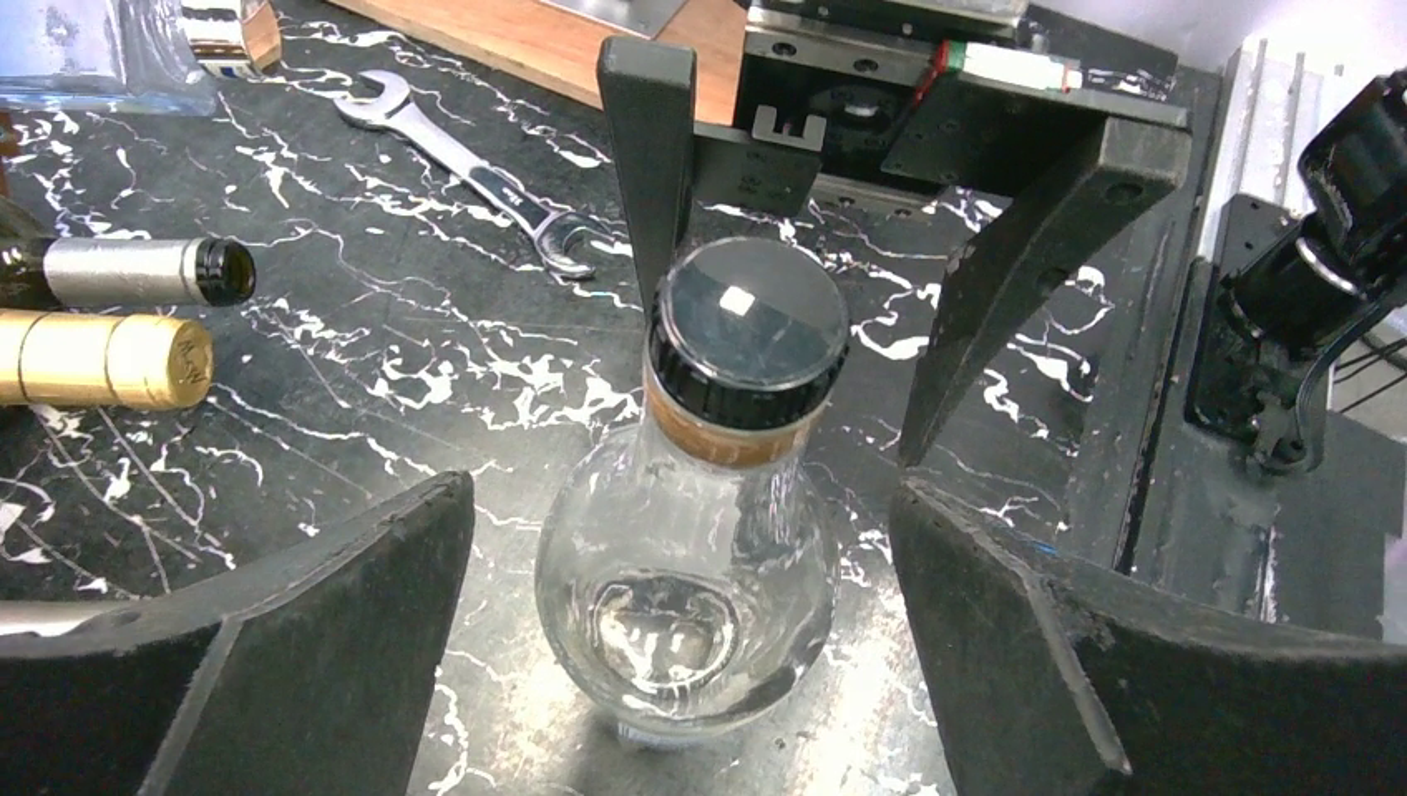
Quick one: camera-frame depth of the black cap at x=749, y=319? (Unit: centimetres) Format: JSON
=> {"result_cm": 9.9}
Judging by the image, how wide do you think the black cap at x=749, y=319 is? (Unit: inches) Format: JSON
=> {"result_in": 1.1}
